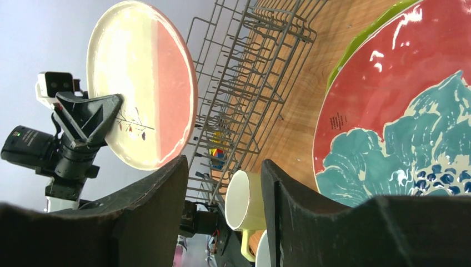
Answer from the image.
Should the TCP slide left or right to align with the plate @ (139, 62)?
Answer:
left
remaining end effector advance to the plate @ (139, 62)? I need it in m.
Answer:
roughly 0.171 metres
